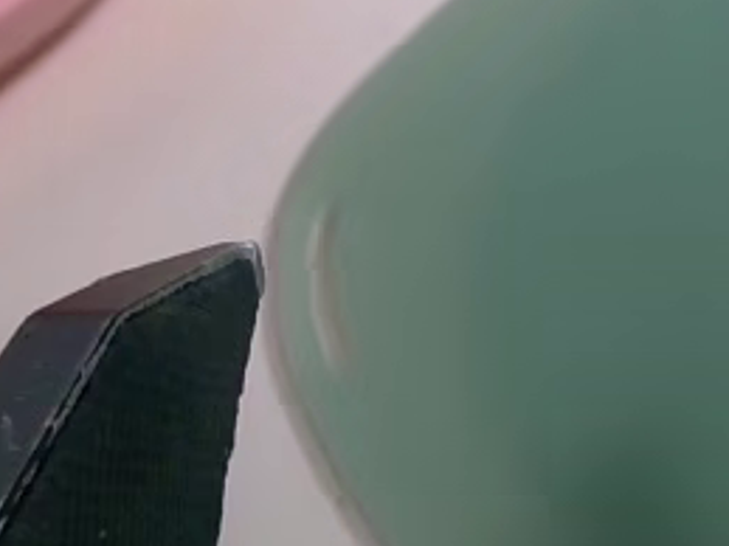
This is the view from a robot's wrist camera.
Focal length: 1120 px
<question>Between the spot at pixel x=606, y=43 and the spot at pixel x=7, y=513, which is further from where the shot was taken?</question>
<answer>the spot at pixel x=606, y=43</answer>
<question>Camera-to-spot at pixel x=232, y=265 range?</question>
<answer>about 10.0cm</answer>
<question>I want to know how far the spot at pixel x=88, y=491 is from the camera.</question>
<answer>about 7.4cm</answer>
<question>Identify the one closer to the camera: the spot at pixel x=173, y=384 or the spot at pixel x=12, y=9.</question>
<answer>the spot at pixel x=173, y=384</answer>
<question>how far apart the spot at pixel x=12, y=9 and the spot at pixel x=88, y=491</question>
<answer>about 13.1cm</answer>
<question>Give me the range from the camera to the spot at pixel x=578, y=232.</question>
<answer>about 16.3cm</answer>
